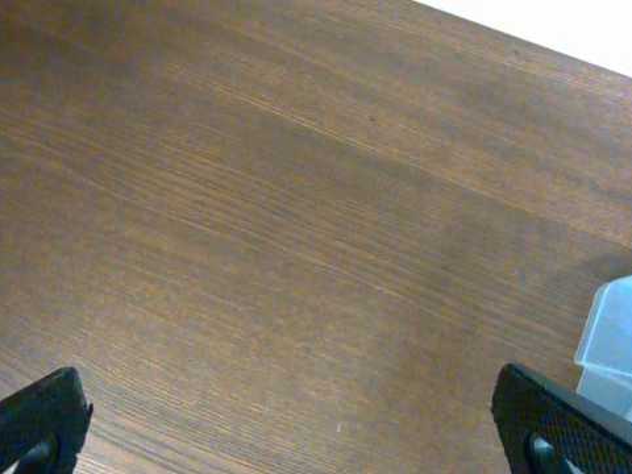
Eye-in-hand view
<question>Could you work out the distance between point [219, 295] and point [242, 342]? [centimetres]</question>
<answer>3.8 cm</answer>
<question>Could you work out the distance between point [349, 148] and point [127, 109]? [centimetres]</question>
<answer>18.0 cm</answer>
<question>Could you work out the distance between point [533, 102] and point [281, 91]? [centimetres]</question>
<answer>20.8 cm</answer>
